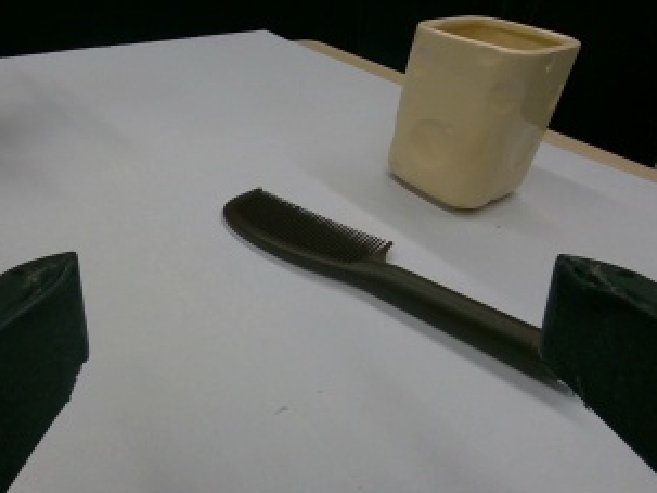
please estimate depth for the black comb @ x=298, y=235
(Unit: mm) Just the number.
282

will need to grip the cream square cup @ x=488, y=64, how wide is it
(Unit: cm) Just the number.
9.7

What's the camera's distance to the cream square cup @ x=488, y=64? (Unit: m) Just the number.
0.267

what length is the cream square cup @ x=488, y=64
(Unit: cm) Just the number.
13.7

